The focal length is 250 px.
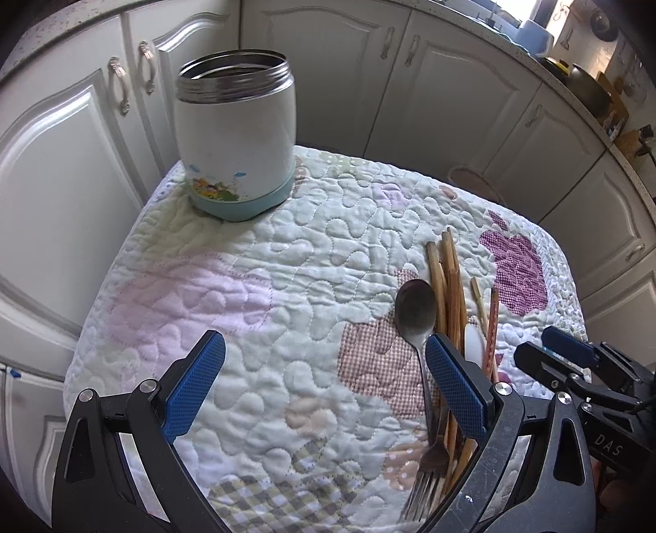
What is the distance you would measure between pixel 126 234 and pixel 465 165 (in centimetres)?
102.6

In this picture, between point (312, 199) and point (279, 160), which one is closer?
point (279, 160)

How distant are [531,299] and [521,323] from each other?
0.045 meters

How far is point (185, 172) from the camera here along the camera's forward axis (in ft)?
0.580

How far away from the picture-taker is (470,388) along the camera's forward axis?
0.231 ft

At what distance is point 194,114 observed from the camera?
123mm

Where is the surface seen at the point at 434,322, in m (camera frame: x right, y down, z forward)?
(0.090, 0.044, 0.189)

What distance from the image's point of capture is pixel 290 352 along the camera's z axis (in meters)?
0.165

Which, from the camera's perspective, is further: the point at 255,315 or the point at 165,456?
the point at 255,315

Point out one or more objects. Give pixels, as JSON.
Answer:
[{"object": "fork", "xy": [427, 480]}]

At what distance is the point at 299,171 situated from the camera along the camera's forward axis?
0.819 ft

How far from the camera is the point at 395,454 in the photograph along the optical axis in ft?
0.454

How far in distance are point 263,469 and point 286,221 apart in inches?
7.74

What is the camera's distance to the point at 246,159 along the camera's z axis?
0.160 metres

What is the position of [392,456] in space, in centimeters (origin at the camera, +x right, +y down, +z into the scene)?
(4.8, 13.3, 13.8)

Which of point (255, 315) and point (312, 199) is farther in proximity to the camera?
point (312, 199)

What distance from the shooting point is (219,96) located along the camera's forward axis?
11.6cm

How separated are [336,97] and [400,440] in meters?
0.826
